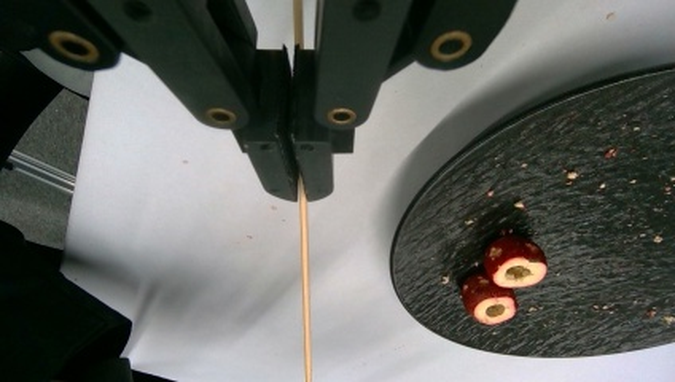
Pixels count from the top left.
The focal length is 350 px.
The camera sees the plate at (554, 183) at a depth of 161 mm.
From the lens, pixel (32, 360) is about 198 mm away.
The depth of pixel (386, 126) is 162 mm.
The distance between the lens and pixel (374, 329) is 283 mm.
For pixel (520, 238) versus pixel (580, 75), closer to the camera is pixel (580, 75).
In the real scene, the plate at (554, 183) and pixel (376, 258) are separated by 110 mm, point to point.
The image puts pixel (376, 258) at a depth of 225 mm.
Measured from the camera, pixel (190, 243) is 230 mm away.
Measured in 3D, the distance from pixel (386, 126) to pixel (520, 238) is 93 mm.
